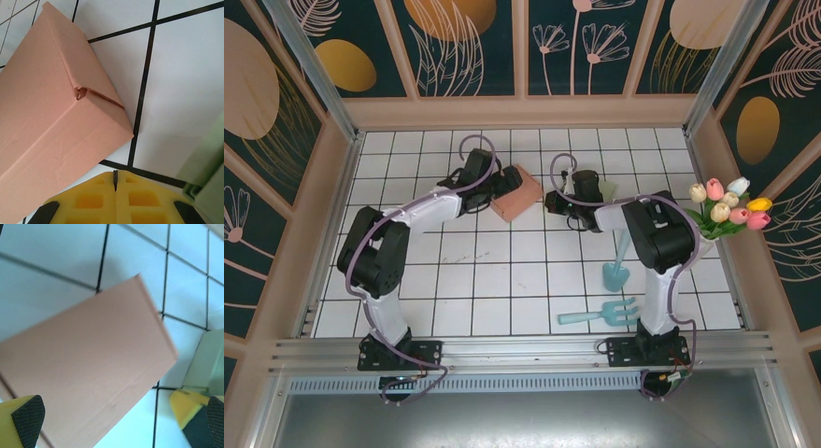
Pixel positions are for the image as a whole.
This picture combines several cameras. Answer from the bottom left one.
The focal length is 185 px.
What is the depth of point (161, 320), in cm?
20.1
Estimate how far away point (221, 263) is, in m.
0.357
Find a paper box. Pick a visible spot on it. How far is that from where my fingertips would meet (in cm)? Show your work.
Where the fingertips would meet: pixel (125, 404), depth: about 9.4 cm
Paper box: pixel (81, 378), depth: about 14.9 cm
Ahead = object depth - fingertip depth = 14.9 - 9.4 = 5.5 cm
Right of the fingertips: about -3.4 cm
Down from the fingertips: about -0.1 cm
Straight-line distance = sqrt(ahead^2 + right^2 + down^2) = sqrt(5.5^2 + (-3.4)^2 + (-0.1)^2) = 6.5 cm
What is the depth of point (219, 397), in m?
0.085
